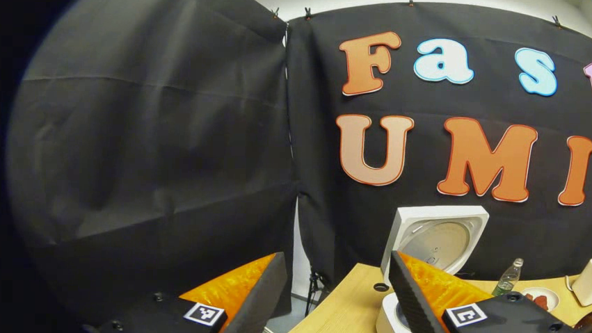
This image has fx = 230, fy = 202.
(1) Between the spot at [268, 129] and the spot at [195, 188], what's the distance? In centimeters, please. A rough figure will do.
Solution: Around 44 cm.
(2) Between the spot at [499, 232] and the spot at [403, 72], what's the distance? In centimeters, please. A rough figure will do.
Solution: Around 80 cm.
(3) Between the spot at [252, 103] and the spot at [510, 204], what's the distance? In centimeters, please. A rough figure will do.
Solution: Around 110 cm.
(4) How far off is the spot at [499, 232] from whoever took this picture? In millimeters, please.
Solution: Around 519 mm.
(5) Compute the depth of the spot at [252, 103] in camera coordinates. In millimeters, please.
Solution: Around 873 mm.
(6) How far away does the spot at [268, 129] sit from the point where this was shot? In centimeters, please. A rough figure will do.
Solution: Around 95 cm.
